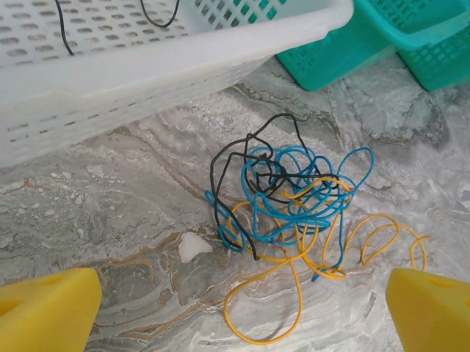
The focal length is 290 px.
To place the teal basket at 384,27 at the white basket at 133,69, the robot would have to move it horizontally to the left in the image.
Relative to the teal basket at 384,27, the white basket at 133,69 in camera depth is closer.
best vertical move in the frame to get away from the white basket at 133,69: down
